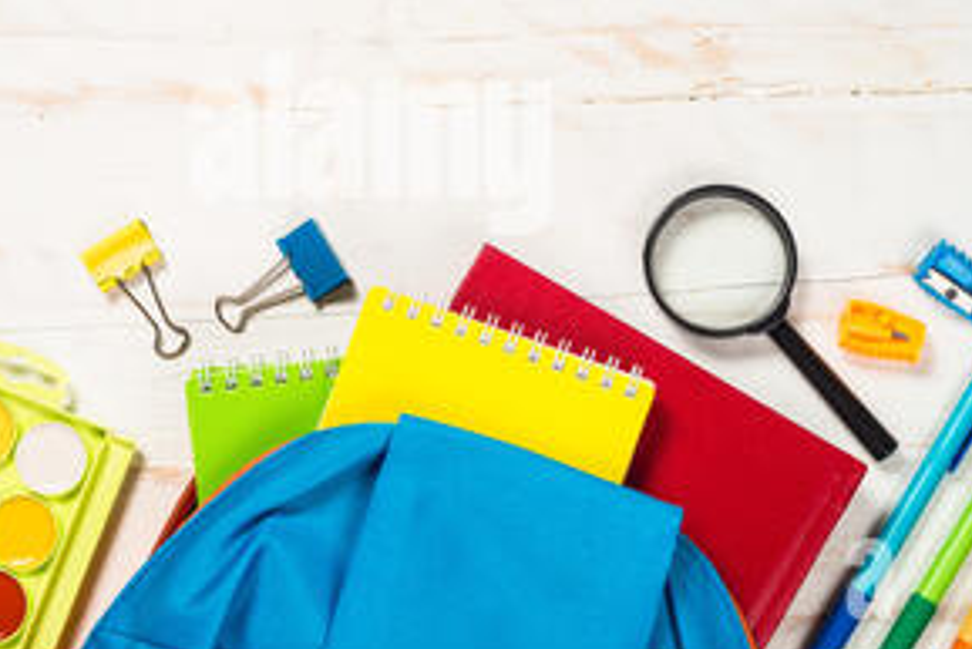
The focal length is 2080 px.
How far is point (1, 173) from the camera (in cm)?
75.3
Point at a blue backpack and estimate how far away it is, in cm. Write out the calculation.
Position in the image: (422, 559)
Edge pixels: (146, 566), (711, 566)
Span in pixels = 711 - 146 = 565 px
Actual span ≈ 18.6 cm
Distance from the camera = focal length · actual span / span in pixels = 2080 · 18.6 / 565 = 68.5 cm
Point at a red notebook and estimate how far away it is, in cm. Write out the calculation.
Position in the image: (697, 445)
Edge pixels: (486, 247), (815, 556)
Span in pixels = √((815 - 486)² + (556 - 247)²) = 451 px
Actual span ≈ 15.5 cm
Distance from the camera = focal length · actual span / span in pixels = 2080 · 15.5 / 451 = 71.5 cm
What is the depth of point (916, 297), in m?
0.740
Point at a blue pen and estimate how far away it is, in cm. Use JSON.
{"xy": [916, 499], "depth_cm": 72.2}
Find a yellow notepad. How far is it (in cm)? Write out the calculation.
Position in the image: (489, 385)
Edge pixels: (344, 354), (640, 425)
Span in pixels = √((640 - 344)² + (425 - 354)²) = 304 px
Actual span ≈ 10.4 cm
Distance from the camera = focal length · actual span / span in pixels = 2080 · 10.4 / 304 = 71.2 cm
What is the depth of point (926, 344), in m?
0.737
